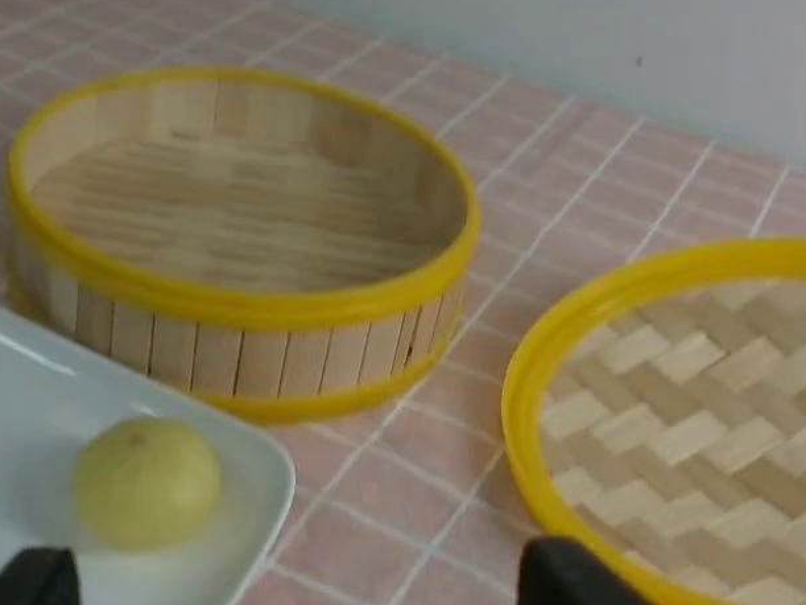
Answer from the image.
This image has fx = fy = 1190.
### I need the width of the yellow bun at (145, 476).
I'd say 5.3 centimetres.

